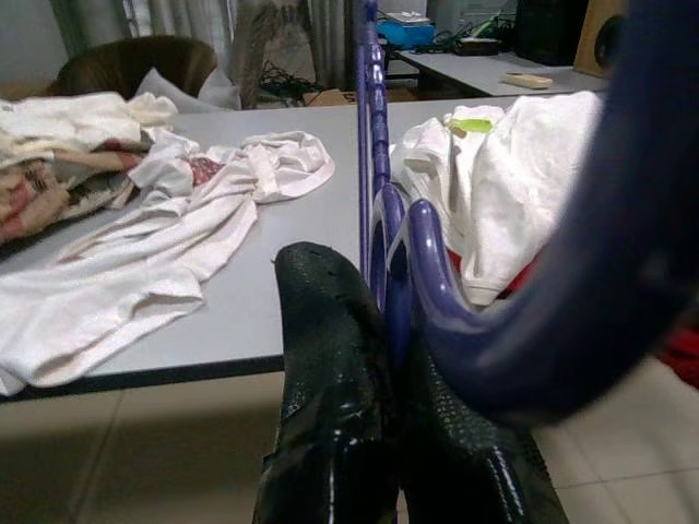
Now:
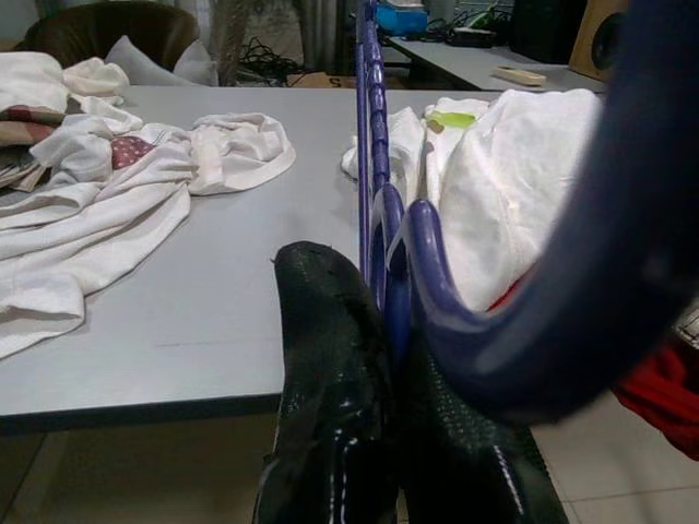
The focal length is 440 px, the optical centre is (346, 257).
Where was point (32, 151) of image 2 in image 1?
[130, 175]
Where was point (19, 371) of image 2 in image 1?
[162, 339]
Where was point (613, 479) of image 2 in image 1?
[645, 456]
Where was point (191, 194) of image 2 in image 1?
[256, 203]
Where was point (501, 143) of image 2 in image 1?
[519, 142]
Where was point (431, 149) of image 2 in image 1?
[459, 151]
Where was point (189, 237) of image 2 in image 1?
[262, 237]
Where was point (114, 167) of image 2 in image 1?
[194, 184]
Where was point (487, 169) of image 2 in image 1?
[509, 164]
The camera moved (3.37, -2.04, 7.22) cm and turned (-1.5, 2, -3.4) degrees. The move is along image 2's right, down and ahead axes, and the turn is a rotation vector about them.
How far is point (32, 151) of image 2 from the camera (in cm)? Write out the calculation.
In image 1: (130, 175)
Lens distortion: small
With the camera's turn undone = (130, 175) rotated by (1.5, -2, 3.4) degrees = (115, 148)
Shift in x = 115 - 32 = 83 px
Pixels from centre = 115 - 346 = -231 px
Depth = (focal length * move right - pixels from centre * move ahead) / shift = (440 * 3.37 - (-231) * 7.22) / 83 = (1482.8 - (-1667.82)) / 83 = 3150.62 / 83 = 38.0 cm
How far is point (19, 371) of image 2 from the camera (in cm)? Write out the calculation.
In image 1: (162, 339)
Lens distortion: small
With the camera's turn undone = (162, 339) rotated by (1.5, -2, 3.4) degrees = (140, 317)
Shift in x = 140 - 19 = 121 px
Pixels from centre = 140 - 346 = -206 px
Depth = (focal length * move right - pixels from centre * move ahead) / shift = (440 * 3.37 - (-206) * 7.22) / 121 = (1482.8 - (-1487.32)) / 121 = 2970.12 / 121 = 24.5 cm
